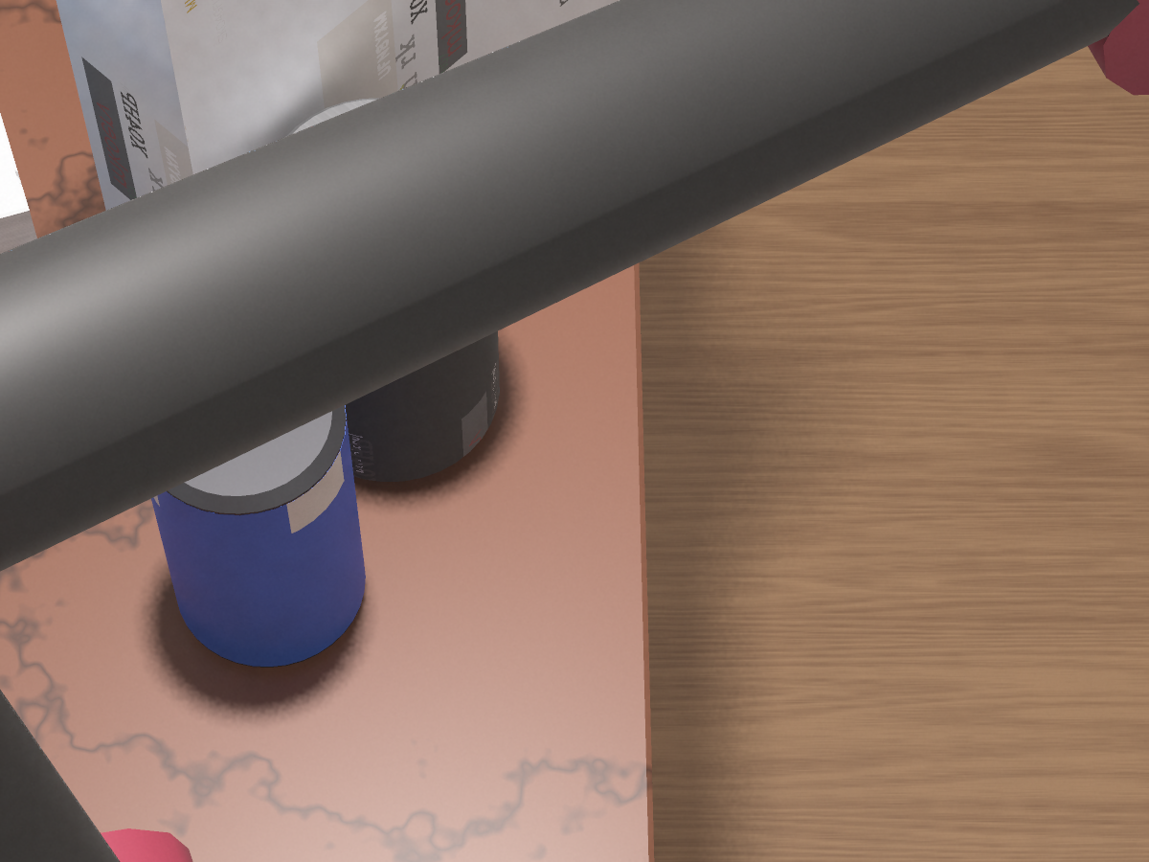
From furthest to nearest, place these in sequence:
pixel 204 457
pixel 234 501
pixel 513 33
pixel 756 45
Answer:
pixel 513 33 > pixel 234 501 > pixel 756 45 > pixel 204 457

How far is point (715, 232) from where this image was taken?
6.420 ft

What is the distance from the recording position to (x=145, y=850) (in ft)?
2.71

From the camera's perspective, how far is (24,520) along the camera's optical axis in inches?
21.92

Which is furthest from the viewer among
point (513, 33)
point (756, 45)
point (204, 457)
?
point (513, 33)

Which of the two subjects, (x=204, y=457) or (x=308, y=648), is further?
(x=308, y=648)

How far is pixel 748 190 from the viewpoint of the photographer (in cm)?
67.3

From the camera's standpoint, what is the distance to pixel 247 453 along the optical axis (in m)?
0.91

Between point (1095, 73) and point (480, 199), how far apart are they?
4.829ft

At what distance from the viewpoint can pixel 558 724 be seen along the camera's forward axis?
99.6 centimetres

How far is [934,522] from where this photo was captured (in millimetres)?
1851

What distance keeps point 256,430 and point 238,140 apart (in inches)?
14.26

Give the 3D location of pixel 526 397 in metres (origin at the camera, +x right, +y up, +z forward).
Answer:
(-0.018, 0.012, 1.059)

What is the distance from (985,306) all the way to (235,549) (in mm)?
1083

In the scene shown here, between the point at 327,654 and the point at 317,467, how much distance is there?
121mm

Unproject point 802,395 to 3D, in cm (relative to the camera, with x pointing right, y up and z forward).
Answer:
(14.8, 2.3, 189.6)

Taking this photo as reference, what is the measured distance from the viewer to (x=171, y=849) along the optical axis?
0.83 metres

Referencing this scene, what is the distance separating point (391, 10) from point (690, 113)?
33.1 cm

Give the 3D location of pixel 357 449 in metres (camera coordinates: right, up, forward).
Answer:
(-0.076, -0.007, 1.017)

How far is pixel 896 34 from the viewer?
691mm

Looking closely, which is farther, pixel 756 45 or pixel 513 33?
pixel 513 33

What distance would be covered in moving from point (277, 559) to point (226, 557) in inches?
0.64

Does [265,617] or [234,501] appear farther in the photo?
[265,617]
